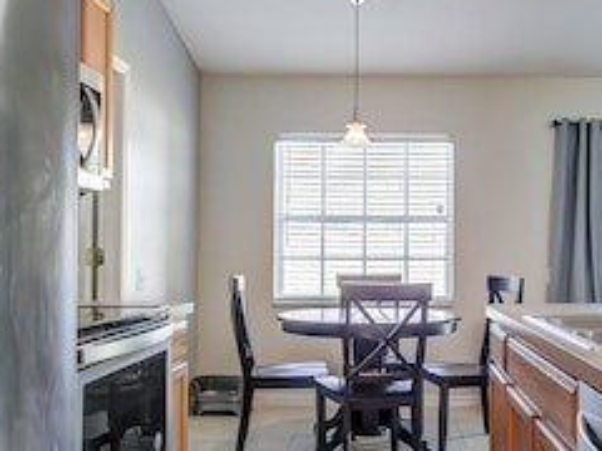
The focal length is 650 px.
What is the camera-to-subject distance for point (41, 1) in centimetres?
121

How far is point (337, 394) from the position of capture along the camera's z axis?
3235 mm

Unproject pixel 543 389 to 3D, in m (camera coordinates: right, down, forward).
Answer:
(0.65, 0.44, 1.61)

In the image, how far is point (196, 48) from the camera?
16.0 ft

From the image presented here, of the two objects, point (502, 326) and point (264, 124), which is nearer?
point (502, 326)

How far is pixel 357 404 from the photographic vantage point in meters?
3.19

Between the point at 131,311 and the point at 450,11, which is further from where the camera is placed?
the point at 450,11

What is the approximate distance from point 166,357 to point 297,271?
2.64 m

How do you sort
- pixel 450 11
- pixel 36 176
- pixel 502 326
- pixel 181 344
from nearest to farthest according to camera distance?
1. pixel 36 176
2. pixel 502 326
3. pixel 181 344
4. pixel 450 11

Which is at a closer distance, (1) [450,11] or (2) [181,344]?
(2) [181,344]

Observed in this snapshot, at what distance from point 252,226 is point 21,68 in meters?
4.01

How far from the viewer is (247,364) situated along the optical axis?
3.64m

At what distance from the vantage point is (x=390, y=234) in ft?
16.4

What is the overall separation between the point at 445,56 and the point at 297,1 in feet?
3.77

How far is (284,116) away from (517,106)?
1.80 meters

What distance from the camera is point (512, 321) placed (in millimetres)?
2017

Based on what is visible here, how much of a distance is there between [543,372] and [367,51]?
11.3ft

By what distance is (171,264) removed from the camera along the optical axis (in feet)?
15.1

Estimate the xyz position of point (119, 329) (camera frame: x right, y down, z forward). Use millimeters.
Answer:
(-498, 306, 2080)

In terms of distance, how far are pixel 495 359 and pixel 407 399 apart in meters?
0.87

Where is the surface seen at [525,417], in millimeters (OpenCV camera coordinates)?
(659, 556, 1775)

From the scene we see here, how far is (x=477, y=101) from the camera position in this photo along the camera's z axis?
4.83 metres

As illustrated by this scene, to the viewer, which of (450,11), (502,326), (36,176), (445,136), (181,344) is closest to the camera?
(36,176)
